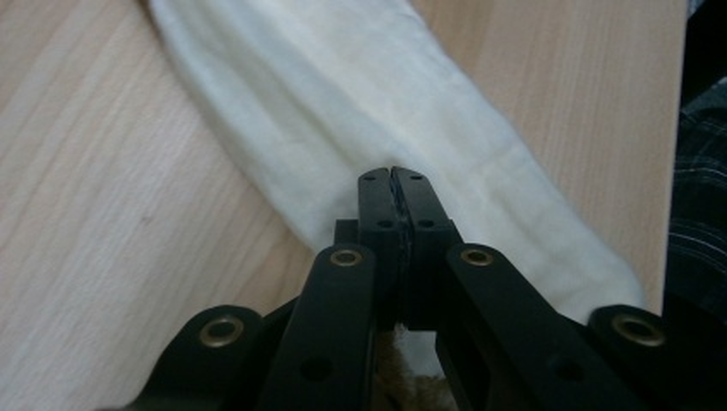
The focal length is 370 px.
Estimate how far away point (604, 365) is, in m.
0.05
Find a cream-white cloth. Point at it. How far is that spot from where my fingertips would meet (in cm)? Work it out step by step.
Where the fingertips would meet: pixel (396, 212), depth ≈ 11.2 cm
Cream-white cloth: pixel (335, 96), depth ≈ 10.3 cm
Forward = object depth - fingertip depth = 10.3 - 11.2 = -0.9 cm
Right of the fingertips ≈ -1.8 cm
Down from the fingertips ≈ -3.2 cm
Total distance = sqrt(forward^2 + right^2 + down^2) = sqrt((-0.9)^2 + (-1.8)^2 + (-3.2)^2) = 3.8 cm
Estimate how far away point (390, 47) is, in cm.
11.3
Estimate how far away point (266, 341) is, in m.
0.06
